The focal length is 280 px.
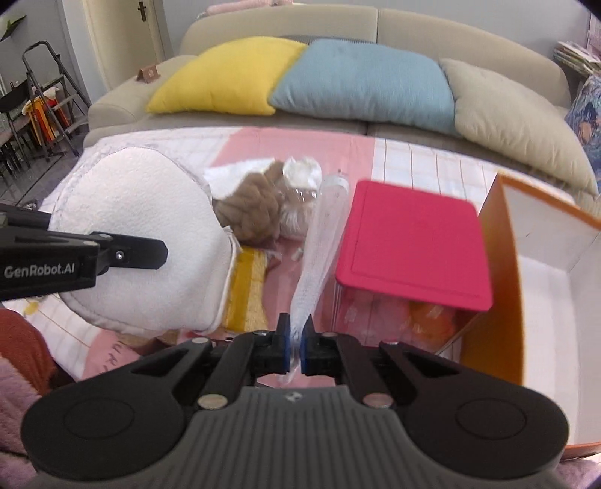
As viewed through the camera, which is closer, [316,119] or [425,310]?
[425,310]

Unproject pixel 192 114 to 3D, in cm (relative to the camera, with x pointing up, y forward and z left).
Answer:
(38.4, 66.8, 28.6)

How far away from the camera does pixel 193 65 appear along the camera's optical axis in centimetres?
65.3

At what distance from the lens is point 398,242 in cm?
20.1

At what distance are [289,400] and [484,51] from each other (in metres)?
1.366

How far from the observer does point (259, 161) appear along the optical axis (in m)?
0.447

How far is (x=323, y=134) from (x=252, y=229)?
0.346 m

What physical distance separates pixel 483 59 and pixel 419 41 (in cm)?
29.2

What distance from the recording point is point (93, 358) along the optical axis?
262 mm

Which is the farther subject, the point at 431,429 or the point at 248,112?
the point at 248,112

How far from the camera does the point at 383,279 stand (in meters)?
0.183

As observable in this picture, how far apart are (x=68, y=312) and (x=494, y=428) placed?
1.508 feet

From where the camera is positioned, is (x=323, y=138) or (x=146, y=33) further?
(x=146, y=33)

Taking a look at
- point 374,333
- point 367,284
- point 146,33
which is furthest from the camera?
point 146,33

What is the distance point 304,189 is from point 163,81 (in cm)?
98.5

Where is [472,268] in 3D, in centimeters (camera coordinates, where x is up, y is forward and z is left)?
(-1.0, 18.2, -13.1)

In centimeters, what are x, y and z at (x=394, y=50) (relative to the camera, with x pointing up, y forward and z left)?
(56.4, 59.5, -27.2)

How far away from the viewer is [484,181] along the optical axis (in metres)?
0.417

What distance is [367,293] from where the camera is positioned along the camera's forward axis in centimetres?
19.2

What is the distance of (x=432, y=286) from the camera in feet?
0.578

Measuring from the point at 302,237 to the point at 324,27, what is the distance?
111.2cm

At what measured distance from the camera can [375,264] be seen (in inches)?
7.48

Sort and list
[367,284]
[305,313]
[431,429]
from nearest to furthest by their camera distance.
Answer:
[431,429], [305,313], [367,284]
